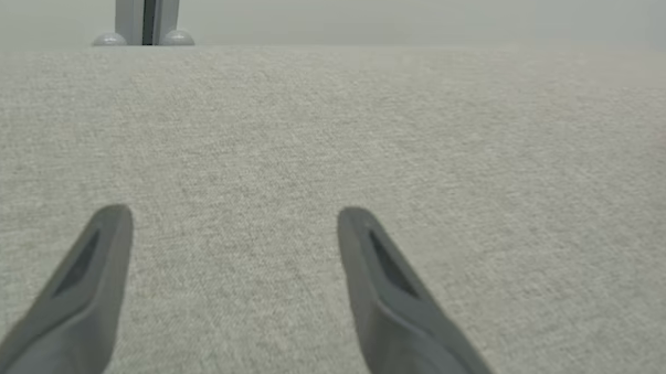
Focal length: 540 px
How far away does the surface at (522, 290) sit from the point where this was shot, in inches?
around 7.1 inches
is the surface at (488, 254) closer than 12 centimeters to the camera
no
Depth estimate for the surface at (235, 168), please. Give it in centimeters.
around 19.6 centimeters
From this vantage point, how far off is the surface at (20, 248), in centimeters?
around 14.0 centimeters
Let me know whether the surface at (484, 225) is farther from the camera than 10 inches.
no
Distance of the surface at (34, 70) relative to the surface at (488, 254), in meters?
around 0.208 meters
